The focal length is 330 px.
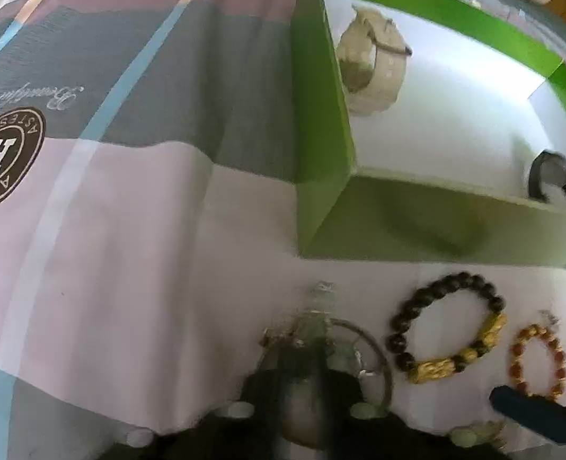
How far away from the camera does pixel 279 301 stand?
13.5 centimetres

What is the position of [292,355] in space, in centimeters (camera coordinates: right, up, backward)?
(0.3, -4.4, -11.0)

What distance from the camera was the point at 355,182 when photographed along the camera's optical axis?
8.7 centimetres

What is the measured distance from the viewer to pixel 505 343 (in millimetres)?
143

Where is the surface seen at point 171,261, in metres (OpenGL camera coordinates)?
(-0.047, -0.012, -0.132)

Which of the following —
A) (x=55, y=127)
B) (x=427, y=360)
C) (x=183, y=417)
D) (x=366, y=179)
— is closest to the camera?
(x=366, y=179)

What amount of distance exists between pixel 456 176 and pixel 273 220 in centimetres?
12.0

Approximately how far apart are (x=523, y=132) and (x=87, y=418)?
1.197ft

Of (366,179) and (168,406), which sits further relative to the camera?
(168,406)

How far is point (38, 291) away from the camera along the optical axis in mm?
117

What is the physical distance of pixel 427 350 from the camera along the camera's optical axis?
5.34 inches

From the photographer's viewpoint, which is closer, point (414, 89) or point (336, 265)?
point (336, 265)

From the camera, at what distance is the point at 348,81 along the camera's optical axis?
0.175 metres

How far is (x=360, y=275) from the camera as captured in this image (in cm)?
14.6

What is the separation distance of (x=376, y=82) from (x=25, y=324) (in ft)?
0.679

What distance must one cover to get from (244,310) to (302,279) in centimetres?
2.9

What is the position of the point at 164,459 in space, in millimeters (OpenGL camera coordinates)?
(-30, -54, -61)

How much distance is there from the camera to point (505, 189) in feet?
0.619

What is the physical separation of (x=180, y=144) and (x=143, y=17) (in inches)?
6.15

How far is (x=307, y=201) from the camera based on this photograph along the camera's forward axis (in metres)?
0.135

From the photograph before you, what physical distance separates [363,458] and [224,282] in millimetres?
91

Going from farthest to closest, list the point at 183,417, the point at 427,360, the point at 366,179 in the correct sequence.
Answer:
1. the point at 427,360
2. the point at 183,417
3. the point at 366,179
